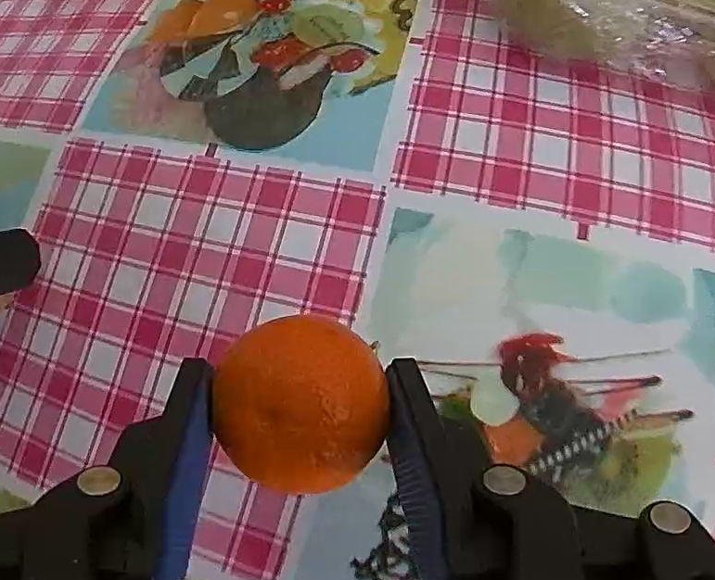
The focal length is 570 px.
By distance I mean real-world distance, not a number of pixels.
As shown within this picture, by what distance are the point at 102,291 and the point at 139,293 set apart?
0.56 inches

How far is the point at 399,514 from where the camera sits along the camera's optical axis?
0.482ft

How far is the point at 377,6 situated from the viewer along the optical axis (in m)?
0.199

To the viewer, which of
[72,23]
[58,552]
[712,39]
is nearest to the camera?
[58,552]

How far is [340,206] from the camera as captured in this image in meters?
0.173

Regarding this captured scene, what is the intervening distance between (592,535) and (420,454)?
32mm

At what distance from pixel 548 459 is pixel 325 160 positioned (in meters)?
0.113

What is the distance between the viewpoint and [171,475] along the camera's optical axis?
3.19 inches

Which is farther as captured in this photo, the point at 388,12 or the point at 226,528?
the point at 388,12

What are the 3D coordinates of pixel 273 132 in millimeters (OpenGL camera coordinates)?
(-28, 52, -183)

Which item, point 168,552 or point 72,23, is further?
point 72,23

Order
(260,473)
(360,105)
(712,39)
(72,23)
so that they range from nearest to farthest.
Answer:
1. (260,473)
2. (712,39)
3. (360,105)
4. (72,23)

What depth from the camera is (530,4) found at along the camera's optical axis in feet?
0.515

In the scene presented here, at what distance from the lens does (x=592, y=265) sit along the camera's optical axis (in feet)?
0.523

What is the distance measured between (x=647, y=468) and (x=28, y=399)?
19.3 centimetres

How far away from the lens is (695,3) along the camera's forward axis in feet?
0.408

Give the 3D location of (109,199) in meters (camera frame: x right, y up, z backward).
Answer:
(-0.086, 0.030, -0.182)

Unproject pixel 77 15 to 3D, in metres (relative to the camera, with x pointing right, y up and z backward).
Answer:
(-0.128, 0.126, -0.218)

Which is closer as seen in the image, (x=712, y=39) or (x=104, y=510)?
(x=104, y=510)

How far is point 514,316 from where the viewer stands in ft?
0.519

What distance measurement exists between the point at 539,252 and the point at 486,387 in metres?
0.042

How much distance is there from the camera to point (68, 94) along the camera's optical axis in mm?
199
